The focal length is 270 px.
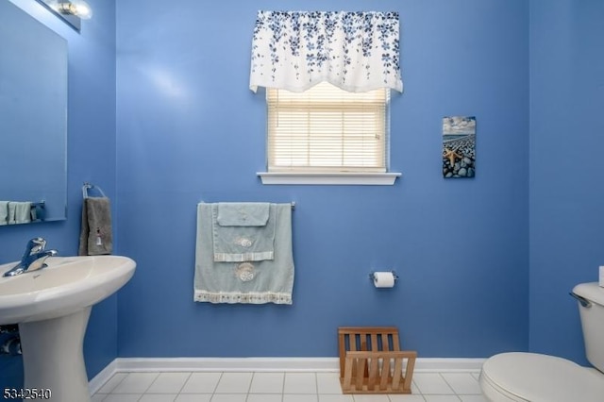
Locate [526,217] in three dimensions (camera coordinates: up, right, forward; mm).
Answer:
(-103, 1397, 1694)

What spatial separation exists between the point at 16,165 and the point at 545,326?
2.78m

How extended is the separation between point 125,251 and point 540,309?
100 inches

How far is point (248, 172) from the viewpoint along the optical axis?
168 cm

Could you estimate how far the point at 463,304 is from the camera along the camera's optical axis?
1.70 meters

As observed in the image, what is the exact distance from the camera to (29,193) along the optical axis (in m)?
1.16

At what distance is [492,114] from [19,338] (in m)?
2.55

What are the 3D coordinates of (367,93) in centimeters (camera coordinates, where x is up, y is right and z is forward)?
(68, 42, 172)

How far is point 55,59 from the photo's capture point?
4.15ft

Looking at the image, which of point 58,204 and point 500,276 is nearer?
point 58,204

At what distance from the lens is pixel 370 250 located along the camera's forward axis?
169 centimetres

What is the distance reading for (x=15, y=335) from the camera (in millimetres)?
1036

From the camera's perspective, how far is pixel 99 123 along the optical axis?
1567 millimetres

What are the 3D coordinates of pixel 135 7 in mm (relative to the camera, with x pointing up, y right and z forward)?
(1192, -1024, 1671)

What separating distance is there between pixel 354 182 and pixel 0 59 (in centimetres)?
165

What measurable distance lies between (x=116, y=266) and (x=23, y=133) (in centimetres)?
67

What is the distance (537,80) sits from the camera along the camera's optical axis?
165cm

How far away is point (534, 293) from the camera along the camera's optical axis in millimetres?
1662

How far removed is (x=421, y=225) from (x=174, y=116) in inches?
65.8

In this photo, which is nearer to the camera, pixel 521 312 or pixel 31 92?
pixel 31 92

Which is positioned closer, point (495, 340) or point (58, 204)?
point (58, 204)
